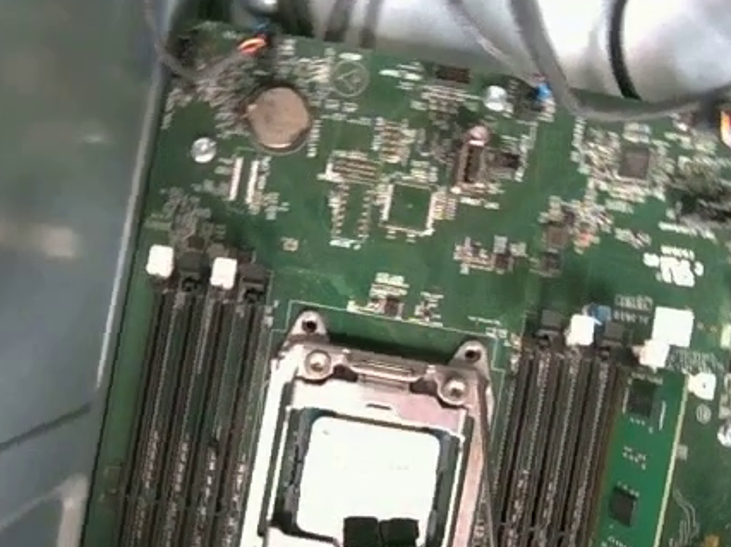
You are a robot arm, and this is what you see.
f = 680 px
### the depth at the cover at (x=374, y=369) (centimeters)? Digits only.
22.5

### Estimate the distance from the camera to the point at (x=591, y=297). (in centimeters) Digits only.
23.5

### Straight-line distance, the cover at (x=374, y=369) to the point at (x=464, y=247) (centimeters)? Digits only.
5.1

